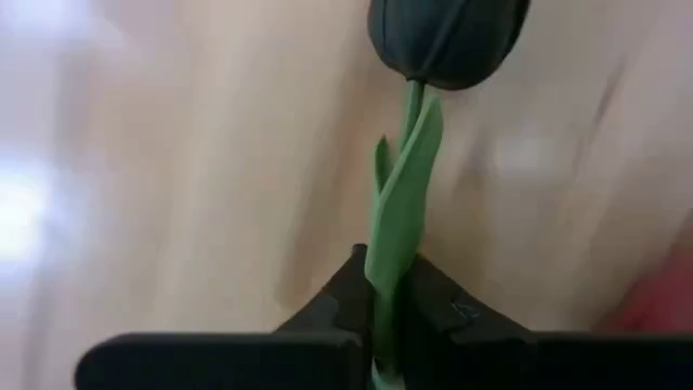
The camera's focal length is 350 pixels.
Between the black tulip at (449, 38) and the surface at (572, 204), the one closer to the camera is the black tulip at (449, 38).
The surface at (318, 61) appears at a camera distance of 11.2 cm.
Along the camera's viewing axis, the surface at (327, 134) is 11.4 cm out.
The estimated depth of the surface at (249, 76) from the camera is 11.6 cm.
